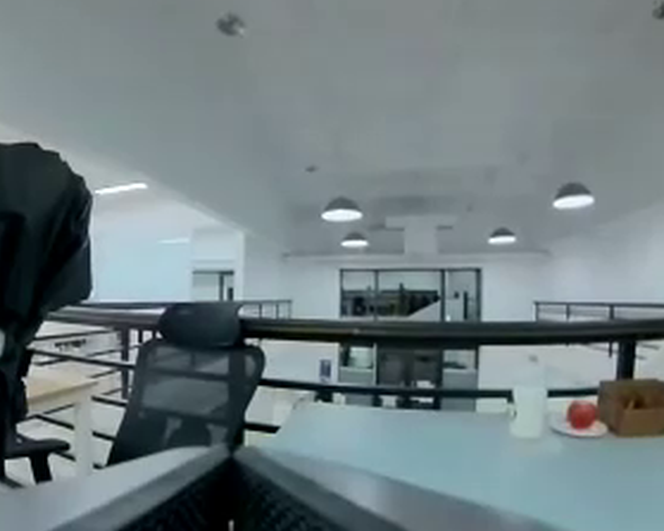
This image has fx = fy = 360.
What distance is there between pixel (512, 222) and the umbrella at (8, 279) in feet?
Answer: Around 27.0 feet, point to point.
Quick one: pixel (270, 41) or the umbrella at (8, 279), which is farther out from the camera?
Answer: pixel (270, 41)
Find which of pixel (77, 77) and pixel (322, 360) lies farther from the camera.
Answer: Pixel (322, 360) is the farther one.
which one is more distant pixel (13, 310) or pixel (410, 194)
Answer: Pixel (410, 194) lies farther out.
